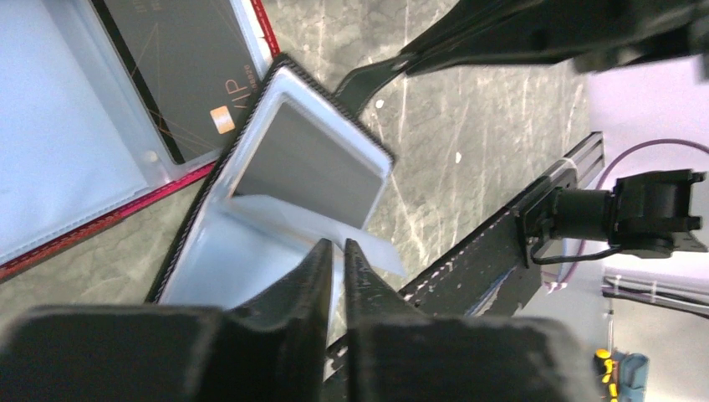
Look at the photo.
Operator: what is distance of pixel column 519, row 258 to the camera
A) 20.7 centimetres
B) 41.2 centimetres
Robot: B
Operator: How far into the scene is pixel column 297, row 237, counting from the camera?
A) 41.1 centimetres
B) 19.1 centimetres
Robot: B
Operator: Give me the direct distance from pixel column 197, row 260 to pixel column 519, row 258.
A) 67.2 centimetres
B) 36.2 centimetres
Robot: B
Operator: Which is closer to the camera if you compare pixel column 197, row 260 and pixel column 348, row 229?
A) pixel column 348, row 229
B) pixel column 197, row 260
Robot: B
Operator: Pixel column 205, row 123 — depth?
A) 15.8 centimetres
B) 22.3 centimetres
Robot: A
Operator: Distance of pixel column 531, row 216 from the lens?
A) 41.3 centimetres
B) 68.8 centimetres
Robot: A
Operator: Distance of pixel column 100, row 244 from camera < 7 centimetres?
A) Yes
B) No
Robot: B
